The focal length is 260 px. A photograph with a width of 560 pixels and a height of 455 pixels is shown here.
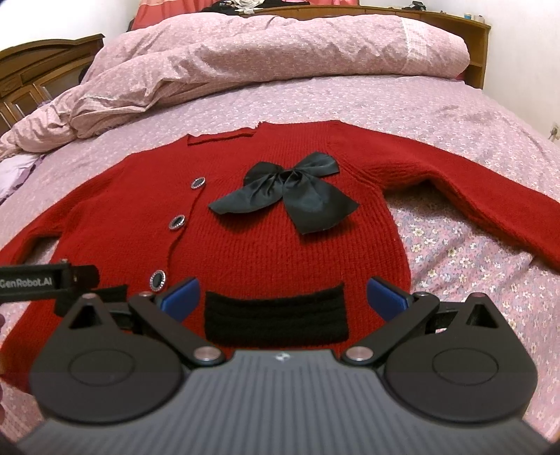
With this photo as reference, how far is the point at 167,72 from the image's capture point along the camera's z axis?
0.609 metres

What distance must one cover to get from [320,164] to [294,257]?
0.134 meters

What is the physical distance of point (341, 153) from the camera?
331 mm

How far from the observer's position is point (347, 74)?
27.02 inches

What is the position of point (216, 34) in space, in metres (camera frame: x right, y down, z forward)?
(-0.290, -0.773, 0.904)

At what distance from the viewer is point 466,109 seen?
447 mm

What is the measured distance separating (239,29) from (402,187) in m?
1.094

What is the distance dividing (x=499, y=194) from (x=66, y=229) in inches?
23.59

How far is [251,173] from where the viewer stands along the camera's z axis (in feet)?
1.075

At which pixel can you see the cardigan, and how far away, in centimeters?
(266,245), 24.3 centimeters

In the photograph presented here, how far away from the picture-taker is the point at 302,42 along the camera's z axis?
62.1 cm

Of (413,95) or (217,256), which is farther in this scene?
(413,95)

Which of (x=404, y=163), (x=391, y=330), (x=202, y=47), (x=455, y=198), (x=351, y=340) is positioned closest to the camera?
(x=391, y=330)

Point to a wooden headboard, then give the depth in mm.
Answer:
(476, 46), 1334 mm

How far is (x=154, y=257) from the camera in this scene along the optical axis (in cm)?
24.2

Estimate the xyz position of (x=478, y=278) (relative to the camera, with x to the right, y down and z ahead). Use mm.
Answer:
(186, 62, 191)

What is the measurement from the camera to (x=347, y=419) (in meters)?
0.036

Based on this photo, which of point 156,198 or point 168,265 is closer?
point 168,265

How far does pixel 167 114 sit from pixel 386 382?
745 mm
